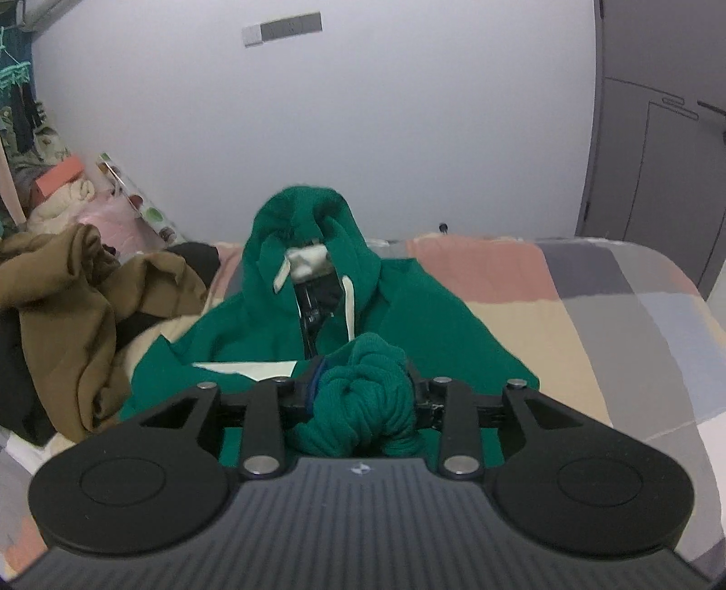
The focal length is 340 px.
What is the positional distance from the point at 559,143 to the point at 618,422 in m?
1.451

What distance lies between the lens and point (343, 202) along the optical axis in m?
0.626

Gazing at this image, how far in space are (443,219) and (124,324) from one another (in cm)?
144.2

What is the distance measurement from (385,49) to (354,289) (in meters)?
1.196

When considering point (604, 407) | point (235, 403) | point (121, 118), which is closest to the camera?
point (235, 403)

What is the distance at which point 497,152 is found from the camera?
137.8 centimetres

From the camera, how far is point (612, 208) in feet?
3.922

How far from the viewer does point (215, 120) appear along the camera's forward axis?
4.367 ft

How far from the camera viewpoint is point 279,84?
1.242 meters

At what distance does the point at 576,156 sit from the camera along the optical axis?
132.6cm

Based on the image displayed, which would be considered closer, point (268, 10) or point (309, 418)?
point (309, 418)

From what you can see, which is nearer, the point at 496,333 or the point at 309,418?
the point at 309,418

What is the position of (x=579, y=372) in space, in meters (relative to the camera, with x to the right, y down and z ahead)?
(0.276, 0.110, 0.362)

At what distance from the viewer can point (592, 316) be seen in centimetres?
42.5

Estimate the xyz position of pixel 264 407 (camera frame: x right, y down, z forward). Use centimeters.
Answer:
(-2.7, 3.3, 8.5)

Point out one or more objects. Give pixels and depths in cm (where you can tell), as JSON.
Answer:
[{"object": "brown garment", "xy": [81, 309], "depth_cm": 39.7}, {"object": "grey wardrobe", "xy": [667, 159]}, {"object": "green zip hoodie", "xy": [426, 317], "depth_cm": 42.6}, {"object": "white wall", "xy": [363, 135], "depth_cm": 138.1}]

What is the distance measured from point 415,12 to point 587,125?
0.937m

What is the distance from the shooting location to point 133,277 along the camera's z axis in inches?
19.31
